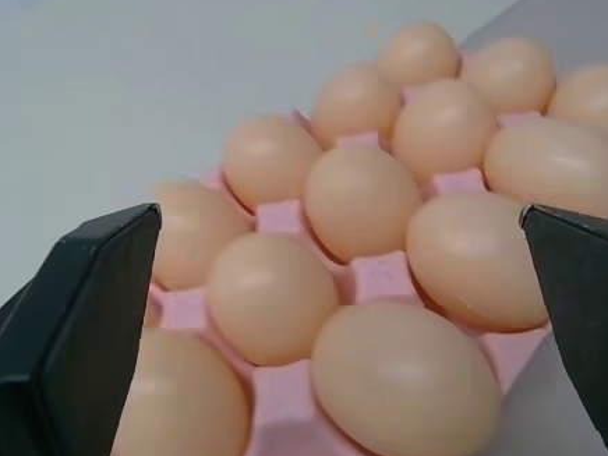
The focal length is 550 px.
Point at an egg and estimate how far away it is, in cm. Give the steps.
Position in the image: (402, 381)
Opposite edges: (317, 339), (494, 428)
Span in the image = sqrt((494 - 317)^2 + (428 - 339)^2) = 198 px
True span: about 4.9 cm
Depth = focal length * true span / span in the image = 550 * 4.9 / 198 = 13.6 cm
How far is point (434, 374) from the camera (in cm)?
13.4
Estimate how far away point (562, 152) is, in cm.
18.0
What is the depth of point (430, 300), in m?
0.17
